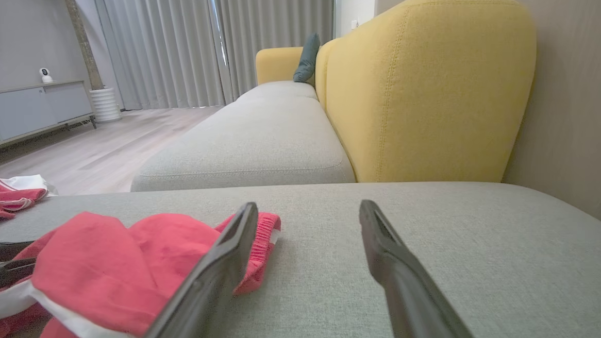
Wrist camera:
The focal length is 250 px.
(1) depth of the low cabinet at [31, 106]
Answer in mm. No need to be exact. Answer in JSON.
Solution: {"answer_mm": 2057}
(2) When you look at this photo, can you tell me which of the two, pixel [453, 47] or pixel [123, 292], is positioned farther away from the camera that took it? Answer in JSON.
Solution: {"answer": "pixel [453, 47]"}
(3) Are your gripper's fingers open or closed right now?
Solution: They are open, with a clear gap between them.
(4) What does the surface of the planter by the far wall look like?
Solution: The white planter has horizontal ridges around it.
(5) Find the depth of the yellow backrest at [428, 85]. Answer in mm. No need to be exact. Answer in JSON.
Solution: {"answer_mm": 467}
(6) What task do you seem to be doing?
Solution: I seem to be picking up or tidying the red and white clothing or fabric lying on the sofa.
